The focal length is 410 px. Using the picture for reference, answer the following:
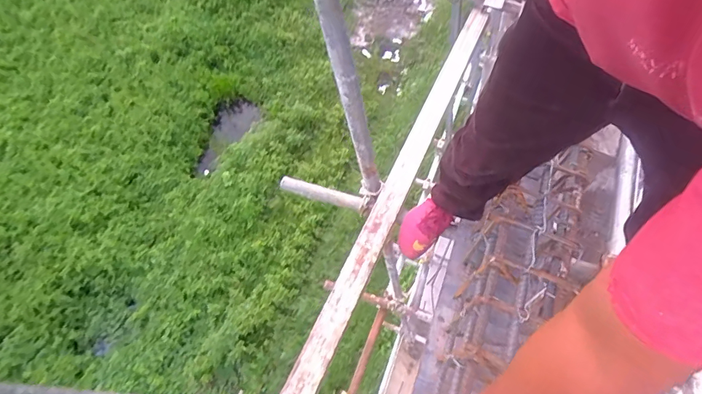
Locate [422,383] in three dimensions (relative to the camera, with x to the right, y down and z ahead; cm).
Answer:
(17.9, 45.1, 99.2)

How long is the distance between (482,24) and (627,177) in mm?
906

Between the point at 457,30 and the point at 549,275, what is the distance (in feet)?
5.30

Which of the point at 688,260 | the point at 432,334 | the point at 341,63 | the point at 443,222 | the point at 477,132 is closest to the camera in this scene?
the point at 688,260

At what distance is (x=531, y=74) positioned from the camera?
23.17 inches

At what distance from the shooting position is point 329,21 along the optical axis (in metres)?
0.74

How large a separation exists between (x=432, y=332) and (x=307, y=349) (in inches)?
12.72

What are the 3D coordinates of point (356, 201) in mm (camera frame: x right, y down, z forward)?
(24, 15, 1362)

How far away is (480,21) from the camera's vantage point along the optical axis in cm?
170.2

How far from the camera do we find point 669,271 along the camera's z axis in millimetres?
214

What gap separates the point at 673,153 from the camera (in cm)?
48.2

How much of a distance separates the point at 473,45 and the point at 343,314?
4.030 ft

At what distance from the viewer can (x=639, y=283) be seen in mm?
237

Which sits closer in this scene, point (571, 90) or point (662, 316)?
point (662, 316)

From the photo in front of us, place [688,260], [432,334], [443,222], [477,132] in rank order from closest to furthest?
1. [688,260]
2. [477,132]
3. [432,334]
4. [443,222]

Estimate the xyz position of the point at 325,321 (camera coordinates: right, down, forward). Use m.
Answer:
(-0.063, 0.328, 1.100)

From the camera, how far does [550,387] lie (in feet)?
1.16

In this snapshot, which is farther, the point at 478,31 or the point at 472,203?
the point at 478,31

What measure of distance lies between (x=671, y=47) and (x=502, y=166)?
53.2 cm

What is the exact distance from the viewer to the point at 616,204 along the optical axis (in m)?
1.19

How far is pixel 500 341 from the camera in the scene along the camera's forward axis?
972 mm

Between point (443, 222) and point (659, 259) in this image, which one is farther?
point (443, 222)

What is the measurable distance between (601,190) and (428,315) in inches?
61.44
